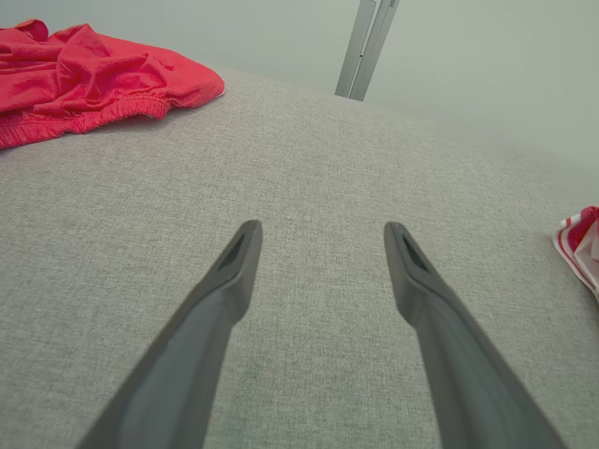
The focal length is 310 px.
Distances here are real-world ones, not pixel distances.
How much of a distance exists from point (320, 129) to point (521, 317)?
24.4 centimetres

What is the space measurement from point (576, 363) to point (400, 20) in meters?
0.68

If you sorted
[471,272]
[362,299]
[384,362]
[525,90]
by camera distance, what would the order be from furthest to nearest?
[525,90], [471,272], [362,299], [384,362]

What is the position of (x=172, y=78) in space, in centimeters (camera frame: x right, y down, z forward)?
(-11.9, -13.7, 28.4)

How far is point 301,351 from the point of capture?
16.6 cm

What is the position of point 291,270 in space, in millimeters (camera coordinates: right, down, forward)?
(-5, 29, 194)

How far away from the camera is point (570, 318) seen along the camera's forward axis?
21.2 centimetres

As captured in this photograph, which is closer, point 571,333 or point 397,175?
point 571,333

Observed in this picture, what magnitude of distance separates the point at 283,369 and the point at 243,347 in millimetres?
24

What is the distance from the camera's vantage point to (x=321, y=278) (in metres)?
0.20

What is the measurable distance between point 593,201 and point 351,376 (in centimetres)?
40.0

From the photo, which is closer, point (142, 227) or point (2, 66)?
point (142, 227)

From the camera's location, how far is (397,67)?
2.220ft

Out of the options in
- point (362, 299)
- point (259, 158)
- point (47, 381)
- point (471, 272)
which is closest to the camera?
point (47, 381)

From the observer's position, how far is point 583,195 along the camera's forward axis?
1.173 feet

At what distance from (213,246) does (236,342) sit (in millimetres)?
62

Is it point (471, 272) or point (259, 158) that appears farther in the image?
point (259, 158)

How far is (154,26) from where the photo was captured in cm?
66.0

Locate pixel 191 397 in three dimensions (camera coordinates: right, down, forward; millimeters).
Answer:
(-22, 35, 64)

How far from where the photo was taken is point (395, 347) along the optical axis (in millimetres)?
177

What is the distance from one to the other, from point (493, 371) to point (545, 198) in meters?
0.36

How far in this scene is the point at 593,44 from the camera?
0.60 meters

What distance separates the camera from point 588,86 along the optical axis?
0.66 metres
